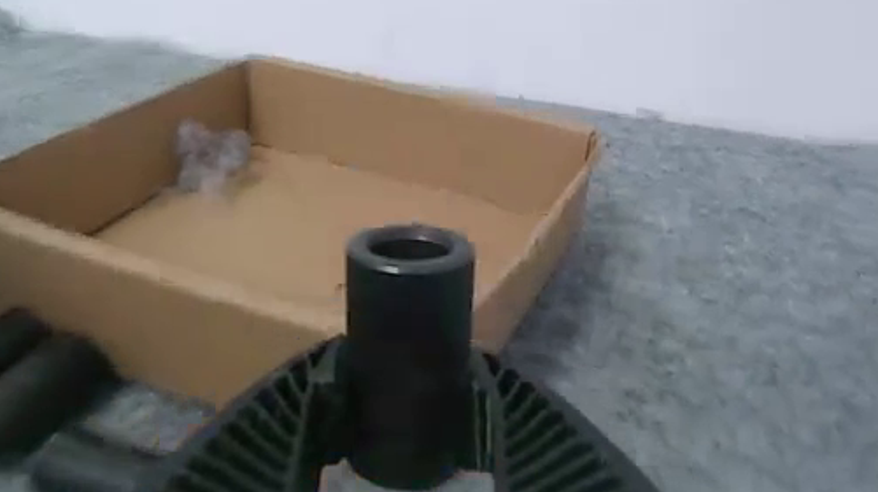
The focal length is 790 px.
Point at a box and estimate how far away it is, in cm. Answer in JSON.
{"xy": [72, 260], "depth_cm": 19.7}
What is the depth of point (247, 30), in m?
0.46
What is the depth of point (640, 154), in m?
0.38
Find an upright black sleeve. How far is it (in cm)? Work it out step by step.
Position in the image: (409, 338)
Edges: (403, 489), (406, 225)
Apparent size = sqrt((406 - 403)**2 + (489 - 225)**2) = 264 px
Real size ~ 3.9 cm
Depth = focal length * real size / apparent size = 790 * 3.9 / 264 = 11.7 cm
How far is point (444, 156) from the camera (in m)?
0.32
